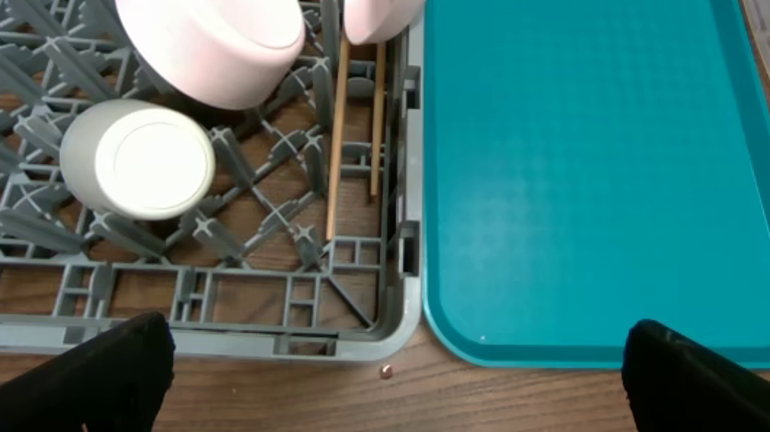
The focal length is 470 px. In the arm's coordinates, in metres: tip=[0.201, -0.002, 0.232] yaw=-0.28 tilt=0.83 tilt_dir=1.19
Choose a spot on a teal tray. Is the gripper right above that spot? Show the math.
Teal tray: at (610, 213)
Going straight down, the gripper lands at: (364, 346)
Offset right in the image ≈ 0.193 m
Offset up in the image ≈ 0.100 m
Image right, in the arm's axes = (cos(yaw), sin(yaw)) = (cos(-0.28), sin(-0.28)) = (0.961, -0.276)
Image up, in the arm's axes = (-sin(yaw), cos(yaw)) = (0.276, 0.961)
Move = offset right × image right + offset up × image up = 0.193 × (0.961, -0.276) + 0.100 × (0.276, 0.961) = (0.213, 0.043) m
Goal = tip + move = (0.201, -0.002) + (0.213, 0.043) = (0.414, 0.041) m
Distance to move = √(0.213² + 0.043²) = 0.217 m
Lined up (within 0.02 m)? 0.217 ≥ 0.02, so no
